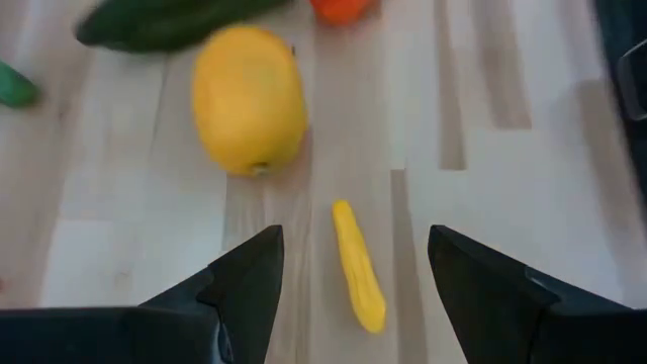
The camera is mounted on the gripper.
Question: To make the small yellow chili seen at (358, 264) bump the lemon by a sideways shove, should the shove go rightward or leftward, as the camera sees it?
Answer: leftward

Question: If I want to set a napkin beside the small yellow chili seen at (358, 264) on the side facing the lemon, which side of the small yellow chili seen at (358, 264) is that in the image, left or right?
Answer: left

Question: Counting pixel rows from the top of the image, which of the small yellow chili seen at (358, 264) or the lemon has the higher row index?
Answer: the small yellow chili

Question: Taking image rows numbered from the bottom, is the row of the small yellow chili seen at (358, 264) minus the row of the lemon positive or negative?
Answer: negative

